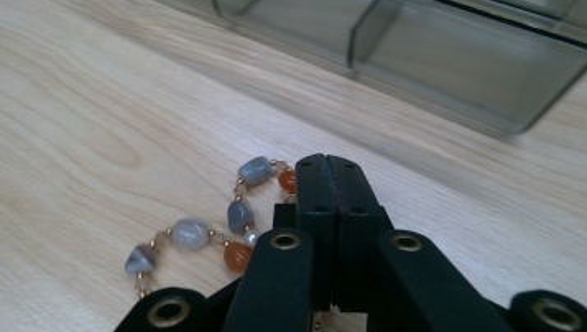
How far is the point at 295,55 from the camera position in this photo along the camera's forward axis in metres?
0.145

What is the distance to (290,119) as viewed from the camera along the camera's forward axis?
0.129 metres

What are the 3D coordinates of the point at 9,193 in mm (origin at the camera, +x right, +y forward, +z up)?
(-95, 119, -9)

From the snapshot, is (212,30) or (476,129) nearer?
(476,129)

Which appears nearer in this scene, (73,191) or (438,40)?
(73,191)

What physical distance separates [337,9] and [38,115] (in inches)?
5.05

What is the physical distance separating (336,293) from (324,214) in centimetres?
1.9

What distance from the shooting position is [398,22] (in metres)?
0.152

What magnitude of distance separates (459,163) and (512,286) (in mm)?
40

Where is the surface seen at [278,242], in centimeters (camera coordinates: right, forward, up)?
(-0.3, 7.4, -1.6)

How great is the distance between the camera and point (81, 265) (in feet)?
0.347

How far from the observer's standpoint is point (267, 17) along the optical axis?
15.6 centimetres

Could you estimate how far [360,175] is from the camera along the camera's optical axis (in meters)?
0.092

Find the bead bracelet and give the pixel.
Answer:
(194, 239)

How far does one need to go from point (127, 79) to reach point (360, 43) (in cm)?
9.5

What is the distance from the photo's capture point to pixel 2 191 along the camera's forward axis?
119 mm

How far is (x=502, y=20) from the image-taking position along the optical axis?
0.482 ft
